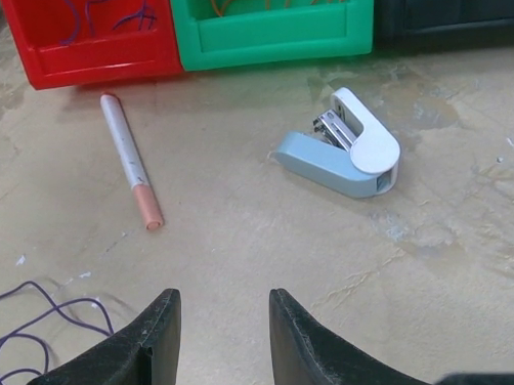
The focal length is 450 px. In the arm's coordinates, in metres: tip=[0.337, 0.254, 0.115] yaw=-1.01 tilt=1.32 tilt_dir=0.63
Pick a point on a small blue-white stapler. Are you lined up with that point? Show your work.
Small blue-white stapler: pixel (348, 162)
Spot straight below the gripper: (277, 355)
Gap right in the image ≈ 0.048 m
Gap up in the image ≈ 0.097 m
Image right, in the arm's axes = (cos(yaw), sin(yaw)) = (cos(-1.01), sin(-1.01)) = (0.532, -0.847)
Image up, in the arm's axes = (-sin(yaw), cos(yaw)) = (0.847, 0.532)
Move = gap right × image right + gap up × image up = 0.048 × (0.532, -0.847) + 0.097 × (0.847, 0.532) = (0.108, 0.011) m
Target = tip + move = (0.337, 0.254) + (0.108, 0.011) = (0.445, 0.265) m
Length of the move = √(0.108² + 0.011²) = 0.109 m
Lined up (within 0.02 m)? 0.109 ≥ 0.02, so no
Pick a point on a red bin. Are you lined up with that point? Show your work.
Red bin: pixel (88, 40)
Spot straight below the gripper: (277, 355)
Gap right in the image ≈ -0.111 m
Gap up in the image ≈ 0.208 m
Image right, in the arm's axes = (cos(yaw), sin(yaw)) = (cos(-1.01), sin(-1.01)) = (0.532, -0.847)
Image up, in the arm's axes = (-sin(yaw), cos(yaw)) = (0.847, 0.532)
Move = gap right × image right + gap up × image up = -0.111 × (0.532, -0.847) + 0.208 × (0.847, 0.532) = (0.117, 0.205) m
Target = tip + move = (0.337, 0.254) + (0.117, 0.205) = (0.454, 0.459) m
Length of the move = √(0.117² + 0.205²) = 0.236 m
Lined up (within 0.02 m)? 0.236 ≥ 0.02, so no
